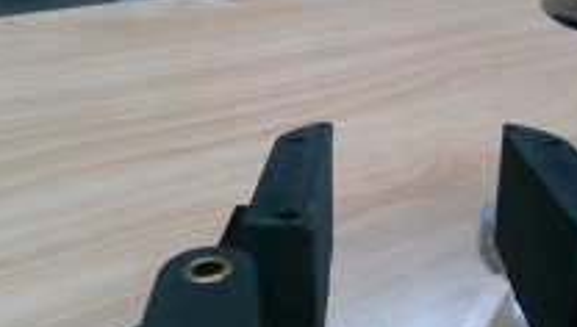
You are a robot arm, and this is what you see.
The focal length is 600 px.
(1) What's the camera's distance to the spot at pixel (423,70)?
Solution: Around 326 millimeters.
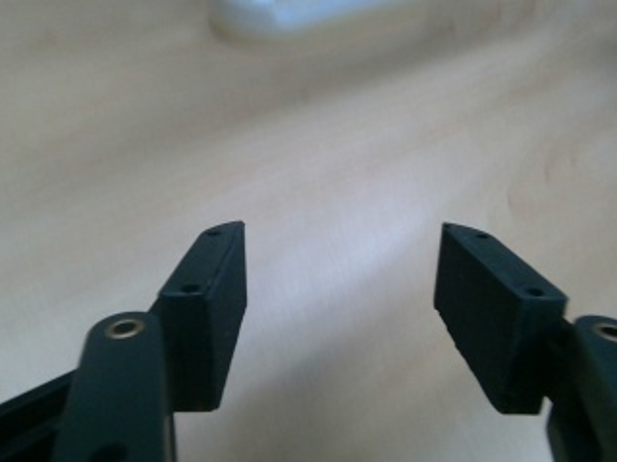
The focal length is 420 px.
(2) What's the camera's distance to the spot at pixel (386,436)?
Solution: Around 133 millimeters.
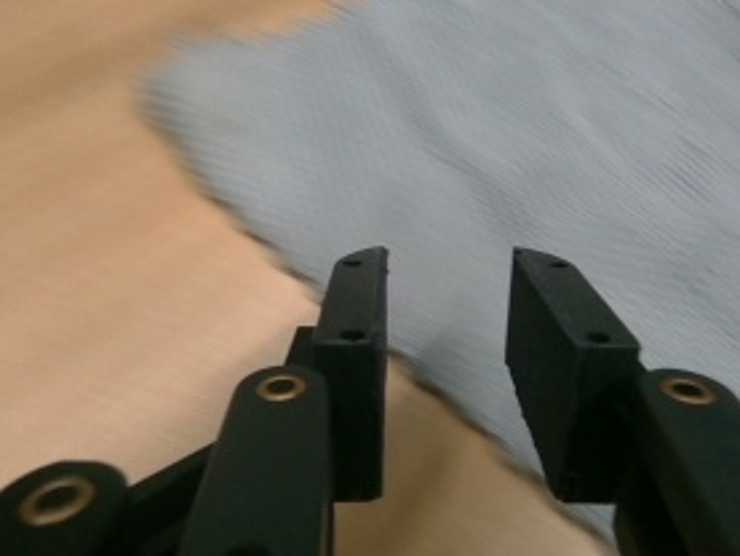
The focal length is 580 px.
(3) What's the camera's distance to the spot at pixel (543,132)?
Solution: Around 168 millimeters.
